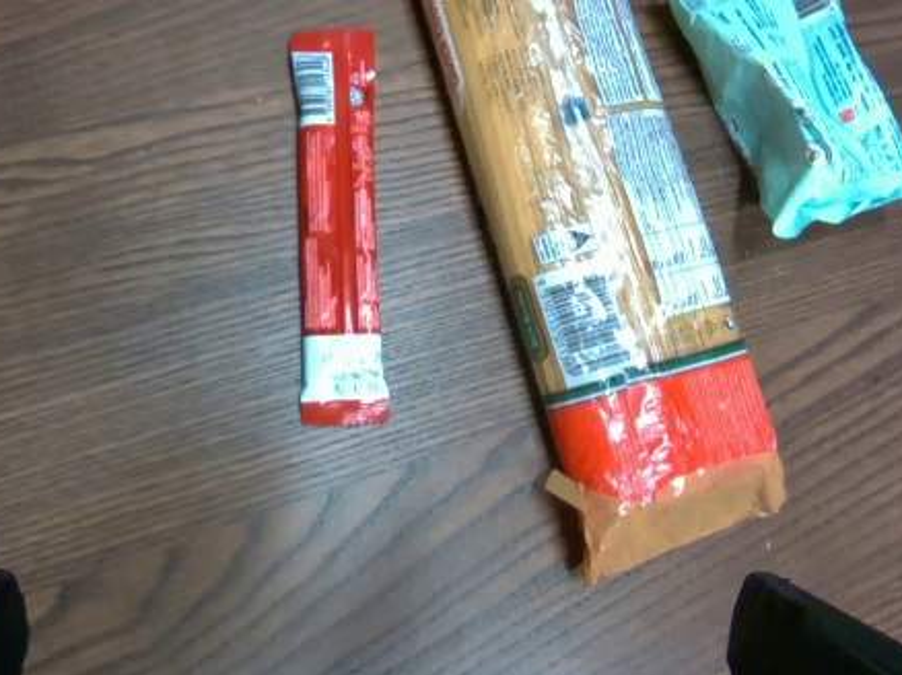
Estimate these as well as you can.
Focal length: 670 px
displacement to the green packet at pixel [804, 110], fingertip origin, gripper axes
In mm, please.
174 mm to the right, 50 mm up, 214 mm forward
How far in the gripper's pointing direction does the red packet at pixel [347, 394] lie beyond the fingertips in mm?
about 150 mm
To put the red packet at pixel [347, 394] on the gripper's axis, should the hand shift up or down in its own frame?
down
